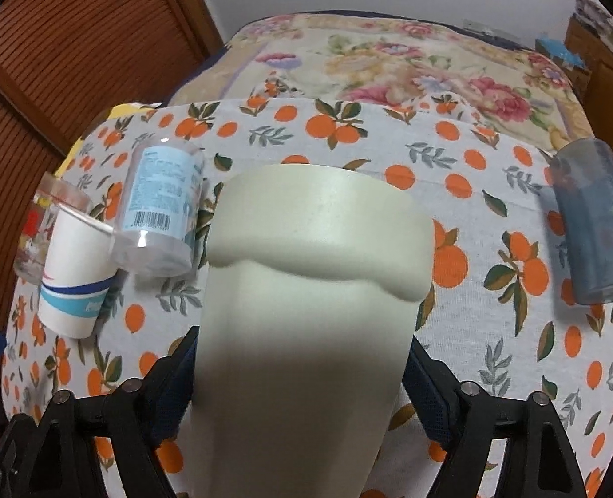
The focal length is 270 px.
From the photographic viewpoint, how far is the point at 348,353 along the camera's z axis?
0.236ft

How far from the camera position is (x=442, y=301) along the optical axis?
138 millimetres

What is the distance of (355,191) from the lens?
7.4 cm

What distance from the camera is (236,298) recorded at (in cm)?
7.5

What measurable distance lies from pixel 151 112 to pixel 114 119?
91 millimetres

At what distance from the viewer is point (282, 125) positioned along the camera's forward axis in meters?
0.21

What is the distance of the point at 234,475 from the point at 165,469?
0.11 meters

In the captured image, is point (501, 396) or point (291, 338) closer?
point (291, 338)

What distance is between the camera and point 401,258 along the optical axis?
75mm

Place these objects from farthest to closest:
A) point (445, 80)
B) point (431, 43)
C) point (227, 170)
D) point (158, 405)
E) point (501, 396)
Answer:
point (431, 43), point (445, 80), point (227, 170), point (501, 396), point (158, 405)

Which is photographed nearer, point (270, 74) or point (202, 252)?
point (202, 252)

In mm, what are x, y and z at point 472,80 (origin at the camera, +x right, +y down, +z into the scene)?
(487, -497, 578)

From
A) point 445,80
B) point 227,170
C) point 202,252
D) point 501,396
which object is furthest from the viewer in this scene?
point 445,80

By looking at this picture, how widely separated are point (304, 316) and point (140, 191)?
0.408 feet

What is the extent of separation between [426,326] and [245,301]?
106 mm

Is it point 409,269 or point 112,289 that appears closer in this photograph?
point 409,269

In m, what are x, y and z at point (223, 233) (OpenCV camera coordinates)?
(-0.025, -0.005, 0.079)

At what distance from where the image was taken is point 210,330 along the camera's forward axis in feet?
0.26

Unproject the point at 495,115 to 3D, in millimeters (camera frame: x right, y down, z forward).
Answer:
(486, -346, 515)

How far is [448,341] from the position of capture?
0.423 feet

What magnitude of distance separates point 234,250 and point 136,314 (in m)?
0.14

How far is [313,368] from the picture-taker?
70 millimetres

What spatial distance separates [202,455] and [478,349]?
0.472ft
